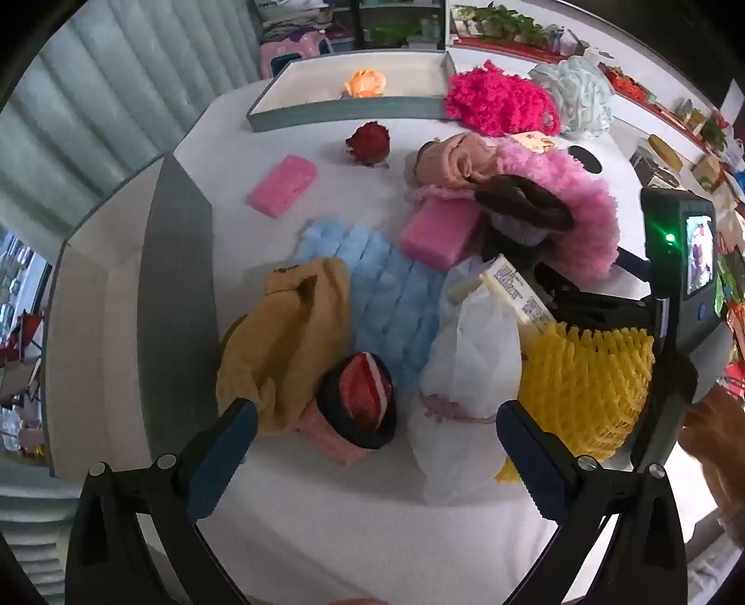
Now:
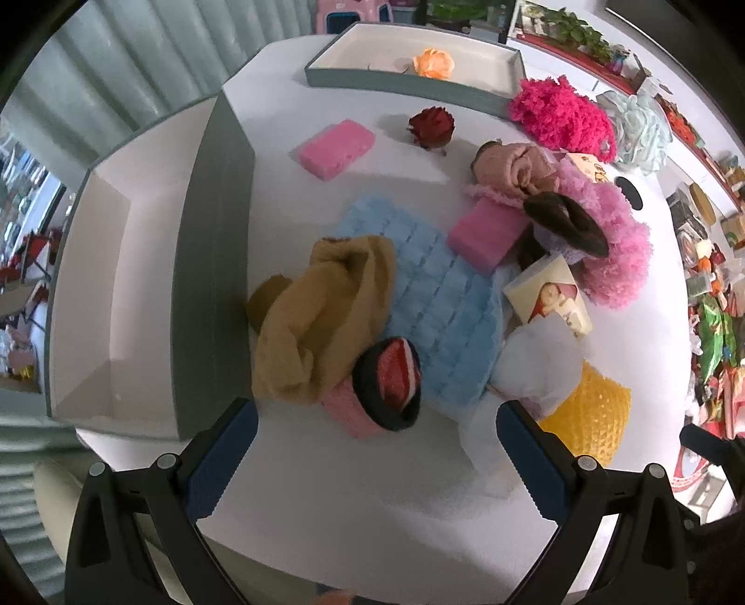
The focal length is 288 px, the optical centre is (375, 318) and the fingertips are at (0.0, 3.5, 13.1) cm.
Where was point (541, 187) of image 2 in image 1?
[487, 172]
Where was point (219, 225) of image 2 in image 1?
[182, 278]
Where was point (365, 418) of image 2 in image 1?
[339, 439]
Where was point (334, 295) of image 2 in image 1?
[290, 323]
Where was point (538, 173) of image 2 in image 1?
[478, 159]
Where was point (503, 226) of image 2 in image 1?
[455, 220]
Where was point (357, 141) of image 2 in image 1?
[301, 173]
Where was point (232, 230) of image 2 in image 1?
[196, 281]
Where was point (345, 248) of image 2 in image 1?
[295, 275]
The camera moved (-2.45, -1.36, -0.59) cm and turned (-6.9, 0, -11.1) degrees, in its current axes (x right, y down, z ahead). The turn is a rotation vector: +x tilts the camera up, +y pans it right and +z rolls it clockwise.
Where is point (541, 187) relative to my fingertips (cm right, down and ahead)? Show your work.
Match in image 1: (487, 172)
Lens distortion: too large to triangulate
Depth by eye ≈ 18.3 cm
Right of the camera ≈ 13.2 cm
Down from the camera ≈ -10.4 cm
Offset = (right, down, depth) − fingertips = (13.2, -10.4, 18.3) − (0.0, 3.5, 13.1) = (13.2, -13.9, 5.2) cm
If I closed now, would that point be between the fingertips? no
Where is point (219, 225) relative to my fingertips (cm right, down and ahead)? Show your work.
Match in image 1: (182, 278)
Lens distortion: too large to triangulate
Depth by eye ≈ 18.3 cm
Right of the camera ≈ -11.5 cm
Down from the camera ≈ -6.8 cm
Offset = (right, down, depth) − fingertips = (-11.5, -6.8, 18.3) − (0.0, 3.5, 13.1) = (-11.5, -10.3, 5.2) cm
If I closed now, would that point be between the fingertips? no
